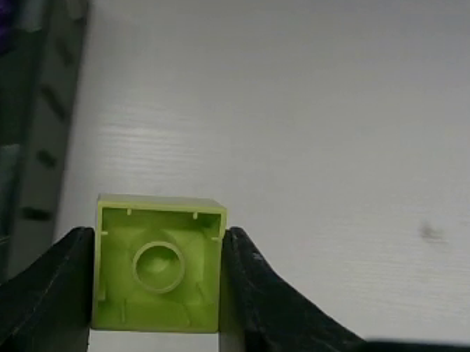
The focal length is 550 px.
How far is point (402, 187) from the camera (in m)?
0.387
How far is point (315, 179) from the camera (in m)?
0.385
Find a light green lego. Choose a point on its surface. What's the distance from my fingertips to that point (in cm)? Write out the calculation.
Where the fingertips would meet: at (150, 241), depth ≈ 14.9 cm
Light green lego: at (155, 282), depth ≈ 14.5 cm
Ahead = object depth - fingertip depth = 14.5 - 14.9 = -0.4 cm
Right of the fingertips ≈ 0.2 cm
Down from the fingertips ≈ 1.1 cm
Distance = sqrt(ahead^2 + right^2 + down^2) = sqrt((-0.4)^2 + 0.2^2 + 1.1^2) = 1.2 cm
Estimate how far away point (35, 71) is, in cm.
25.6
